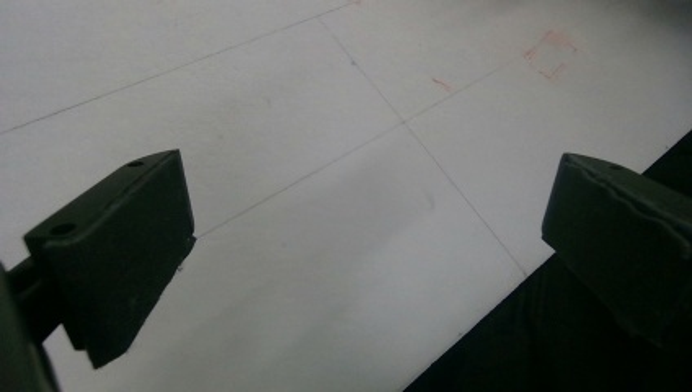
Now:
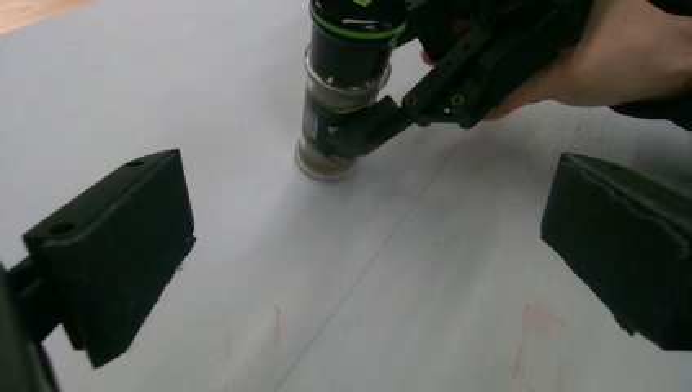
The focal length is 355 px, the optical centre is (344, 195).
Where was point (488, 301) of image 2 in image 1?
[521, 19]
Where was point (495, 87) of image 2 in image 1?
moved
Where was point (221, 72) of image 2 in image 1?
out of view
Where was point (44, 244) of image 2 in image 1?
on the gripper
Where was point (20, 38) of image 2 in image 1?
out of view
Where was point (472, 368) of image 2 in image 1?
[494, 43]
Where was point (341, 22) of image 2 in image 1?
out of view
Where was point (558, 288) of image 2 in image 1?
[581, 34]
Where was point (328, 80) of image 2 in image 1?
moved
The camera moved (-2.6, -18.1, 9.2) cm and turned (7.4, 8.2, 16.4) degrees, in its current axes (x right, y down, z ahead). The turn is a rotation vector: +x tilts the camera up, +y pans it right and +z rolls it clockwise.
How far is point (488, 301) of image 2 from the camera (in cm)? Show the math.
In image 1: (521, 19)
Lens distortion: small
With the camera's turn undone = (521, 19) rotated by (-7.4, -8.2, -16.4) degrees = (410, 48)
Disparity in y = 48 - 301 = -253 px
Pixels from centre = 48 - 195 = -147 px
Depth = (focal length * move down - pixels from centre * move ahead) / disparity = (355 * (-18.1) - (-147) * 9.2) / (-253) = (-6425.5 - (-1352.4)) / (-253) = -5073.1 / (-253) = 20.1 cm
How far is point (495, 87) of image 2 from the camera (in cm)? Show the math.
In image 1: it moved, so can't triangulate
Depth by eye ≈ 15.5 cm
